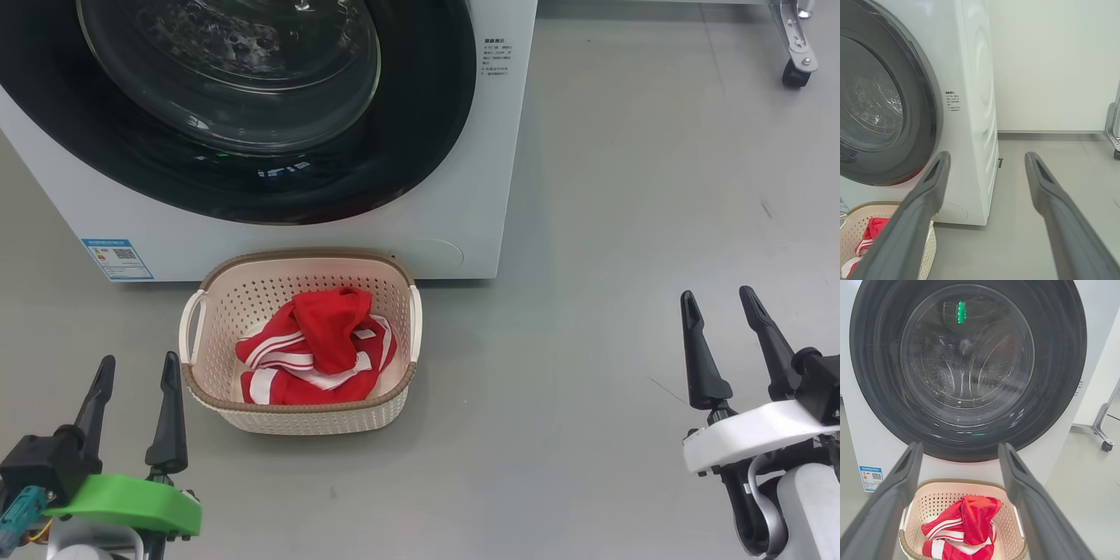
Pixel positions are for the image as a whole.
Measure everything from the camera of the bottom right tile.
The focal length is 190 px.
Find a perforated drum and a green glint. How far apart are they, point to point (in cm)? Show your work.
Perforated drum: pixel (967, 369), depth ≈ 44.3 cm
Green glint: pixel (961, 311), depth ≈ 37.7 cm
Gap in the image plane ≈ 9.8 cm
Depth gap = 44.3 - 37.7 = 6.6 cm
Straight-line distance = √(gap in the image plane² + depth gap²) = √(9.8² + 6.6²) = 11.8 cm
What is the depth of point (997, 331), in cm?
39.5
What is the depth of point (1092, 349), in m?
0.39
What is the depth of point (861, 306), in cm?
33.3
